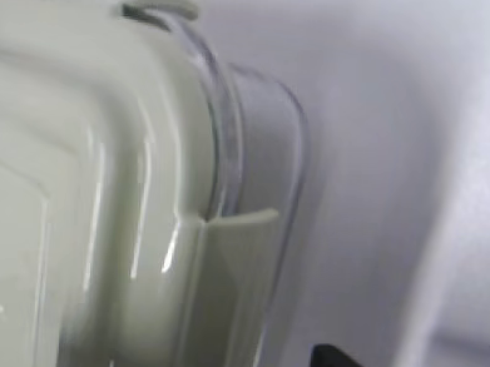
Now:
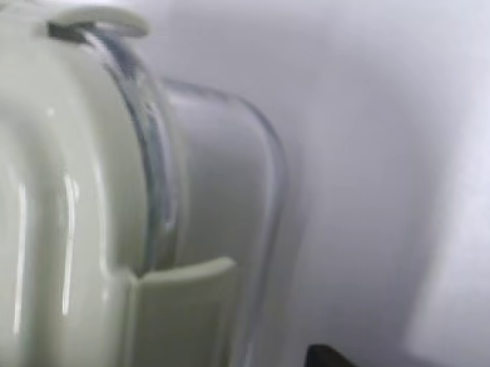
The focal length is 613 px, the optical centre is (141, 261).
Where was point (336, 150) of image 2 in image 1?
[353, 125]
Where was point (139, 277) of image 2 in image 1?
[207, 221]
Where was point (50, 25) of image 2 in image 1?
[124, 7]
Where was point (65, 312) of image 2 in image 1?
[136, 255]
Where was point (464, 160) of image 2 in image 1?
[467, 131]
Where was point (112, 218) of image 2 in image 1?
[186, 171]
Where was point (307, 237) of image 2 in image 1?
[324, 202]
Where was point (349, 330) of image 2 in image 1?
[361, 281]
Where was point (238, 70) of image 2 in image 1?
[262, 54]
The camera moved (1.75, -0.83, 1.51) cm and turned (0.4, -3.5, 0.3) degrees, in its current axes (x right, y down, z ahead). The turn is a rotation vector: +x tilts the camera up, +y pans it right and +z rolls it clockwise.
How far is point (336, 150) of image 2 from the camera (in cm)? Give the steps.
In image 1: (353, 125)
Lens distortion: small
Without the rotation = (353, 125) rotated by (-0.4, 3.5, -0.3) degrees = (395, 125)
Disparity in x = 395 − 336 = 59 px
Pixels from centre = 395 − 141 = 254 px
Depth = (focal length × move right − pixels from centre × move ahead) / disparity = (613 × 1.75 − 254 × 1.51) / 59 = (1072.75 − 383.54) / 59 = 689.21 / 59 = 11.7 cm
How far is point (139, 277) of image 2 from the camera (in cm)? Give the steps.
In image 1: (207, 221)
Lens distortion: small
Without the rotation = (207, 221) rotated by (-0.4, 3.5, -0.3) degrees = (245, 225)
Disparity in x = 245 − 139 = 106 px
Pixels from centre = 245 − 141 = 104 px
Depth = (focal length × move right − pixels from centre × move ahead) / disparity = (613 × 1.75 − 104 × 1.51) / 106 = (1072.75 − 157.04) / 106 = 915.71 / 106 = 8.6 cm
